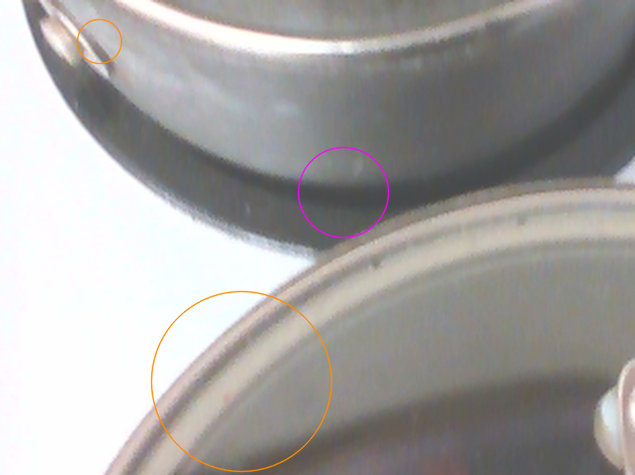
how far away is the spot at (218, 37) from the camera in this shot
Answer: 0.237 m
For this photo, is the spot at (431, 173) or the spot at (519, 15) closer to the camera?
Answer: the spot at (519, 15)
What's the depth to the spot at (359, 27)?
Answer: 0.240 m
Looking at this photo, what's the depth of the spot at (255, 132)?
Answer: 0.280 m
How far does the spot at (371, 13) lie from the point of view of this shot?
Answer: 0.243 m
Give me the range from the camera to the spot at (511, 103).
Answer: 0.276 m
